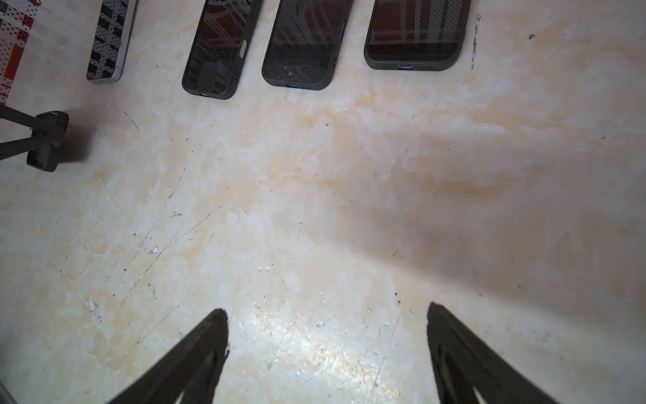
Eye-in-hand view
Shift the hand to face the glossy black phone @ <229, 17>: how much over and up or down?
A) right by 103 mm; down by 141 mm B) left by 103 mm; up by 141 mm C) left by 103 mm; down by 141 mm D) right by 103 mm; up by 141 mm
B)

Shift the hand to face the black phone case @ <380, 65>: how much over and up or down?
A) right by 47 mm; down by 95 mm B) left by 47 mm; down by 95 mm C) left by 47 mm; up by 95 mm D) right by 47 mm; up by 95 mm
D)

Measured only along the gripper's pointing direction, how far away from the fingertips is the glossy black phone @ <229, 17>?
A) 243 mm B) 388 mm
A)

